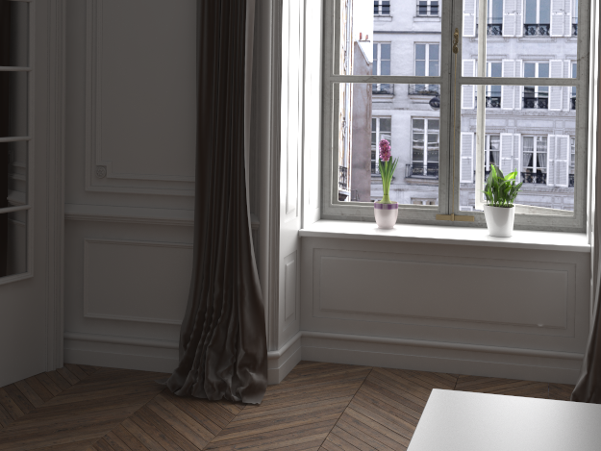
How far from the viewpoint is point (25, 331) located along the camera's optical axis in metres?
4.36

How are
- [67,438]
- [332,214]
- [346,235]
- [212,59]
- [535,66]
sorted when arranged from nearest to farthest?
[67,438], [212,59], [346,235], [332,214], [535,66]

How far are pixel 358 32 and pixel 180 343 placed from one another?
12.9 ft

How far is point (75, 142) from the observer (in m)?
4.46

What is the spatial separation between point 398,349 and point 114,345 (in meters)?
1.44

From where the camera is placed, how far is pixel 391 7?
729cm

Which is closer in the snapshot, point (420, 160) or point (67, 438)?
point (67, 438)

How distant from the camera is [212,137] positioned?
4.13 meters

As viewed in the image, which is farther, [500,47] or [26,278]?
[500,47]

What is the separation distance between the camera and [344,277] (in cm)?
451

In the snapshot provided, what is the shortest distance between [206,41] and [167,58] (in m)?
0.27

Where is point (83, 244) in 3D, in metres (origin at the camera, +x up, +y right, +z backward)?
(-0.09, -1.11, -4.54)

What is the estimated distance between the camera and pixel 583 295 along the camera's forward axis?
4.16 metres

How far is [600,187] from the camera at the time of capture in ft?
11.9

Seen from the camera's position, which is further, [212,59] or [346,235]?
[346,235]

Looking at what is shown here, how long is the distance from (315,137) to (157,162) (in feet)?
2.86

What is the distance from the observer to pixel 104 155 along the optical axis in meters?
4.43

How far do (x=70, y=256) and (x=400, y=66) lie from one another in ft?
12.5

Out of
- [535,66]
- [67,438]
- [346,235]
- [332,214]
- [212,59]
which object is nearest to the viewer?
[67,438]

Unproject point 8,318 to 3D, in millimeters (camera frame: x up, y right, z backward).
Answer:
(-428, -1380, -4266)

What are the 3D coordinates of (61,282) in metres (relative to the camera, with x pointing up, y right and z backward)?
(-0.27, -1.20, -4.48)

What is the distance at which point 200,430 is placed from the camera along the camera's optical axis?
3.76 meters

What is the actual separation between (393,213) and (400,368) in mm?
788
